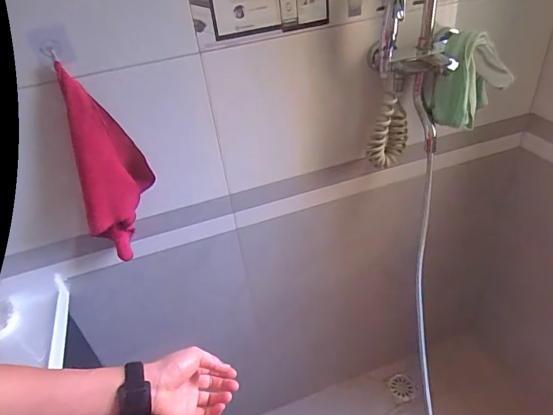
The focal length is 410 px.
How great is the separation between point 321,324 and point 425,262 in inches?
18.88

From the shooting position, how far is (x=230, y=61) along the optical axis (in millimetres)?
721

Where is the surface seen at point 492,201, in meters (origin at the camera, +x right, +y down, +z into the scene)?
(0.638, -0.018, 1.206)

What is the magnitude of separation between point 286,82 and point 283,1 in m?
0.146

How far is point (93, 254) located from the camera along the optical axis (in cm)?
80.9

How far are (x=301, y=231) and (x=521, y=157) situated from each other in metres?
0.612

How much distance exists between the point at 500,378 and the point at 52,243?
1333 mm

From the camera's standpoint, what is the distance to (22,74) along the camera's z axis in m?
0.610

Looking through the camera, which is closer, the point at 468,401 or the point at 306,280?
the point at 306,280

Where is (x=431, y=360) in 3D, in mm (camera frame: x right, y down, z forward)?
(538, 530, 1416)

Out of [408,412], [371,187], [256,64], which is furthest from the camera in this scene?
[408,412]

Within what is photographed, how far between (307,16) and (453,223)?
0.863m

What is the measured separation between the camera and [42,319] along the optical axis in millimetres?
815

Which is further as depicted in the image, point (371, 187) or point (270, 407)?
point (270, 407)

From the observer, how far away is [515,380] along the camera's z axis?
1264mm

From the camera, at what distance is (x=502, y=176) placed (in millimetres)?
1134

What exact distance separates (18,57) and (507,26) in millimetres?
959

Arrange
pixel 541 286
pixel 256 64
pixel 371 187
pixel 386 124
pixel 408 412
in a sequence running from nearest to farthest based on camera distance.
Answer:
pixel 256 64 → pixel 386 124 → pixel 371 187 → pixel 541 286 → pixel 408 412

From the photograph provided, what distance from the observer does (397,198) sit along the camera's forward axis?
41.60 inches

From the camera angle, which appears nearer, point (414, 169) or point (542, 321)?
point (414, 169)

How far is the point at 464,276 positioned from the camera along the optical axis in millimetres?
1364

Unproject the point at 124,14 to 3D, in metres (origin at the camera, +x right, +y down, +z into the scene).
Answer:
(-0.254, -0.322, 0.681)

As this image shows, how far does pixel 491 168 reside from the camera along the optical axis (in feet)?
3.689
